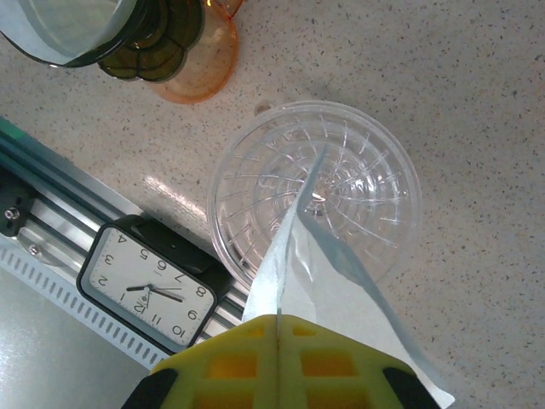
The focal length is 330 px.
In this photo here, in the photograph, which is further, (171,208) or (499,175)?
(171,208)

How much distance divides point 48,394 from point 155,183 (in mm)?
337

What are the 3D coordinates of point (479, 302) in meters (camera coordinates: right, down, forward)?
(0.202, 0.092, 0.324)

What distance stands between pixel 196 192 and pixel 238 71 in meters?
0.13

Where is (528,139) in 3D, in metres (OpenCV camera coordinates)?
(0.226, -0.061, 0.292)

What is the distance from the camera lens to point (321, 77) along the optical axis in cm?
31.4

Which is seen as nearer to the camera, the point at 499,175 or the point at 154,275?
the point at 499,175

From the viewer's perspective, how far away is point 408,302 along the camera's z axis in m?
0.34

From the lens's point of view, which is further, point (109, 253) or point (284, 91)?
point (109, 253)

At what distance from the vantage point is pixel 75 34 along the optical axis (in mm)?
169

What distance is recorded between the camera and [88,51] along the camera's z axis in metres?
0.17

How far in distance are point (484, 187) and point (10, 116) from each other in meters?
0.51

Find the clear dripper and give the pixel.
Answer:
(255, 153)

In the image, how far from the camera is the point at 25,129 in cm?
38.0

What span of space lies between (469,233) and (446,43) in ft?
0.57

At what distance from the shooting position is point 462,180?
30.8 cm

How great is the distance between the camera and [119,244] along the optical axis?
35.1 centimetres

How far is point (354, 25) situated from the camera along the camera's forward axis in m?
0.30
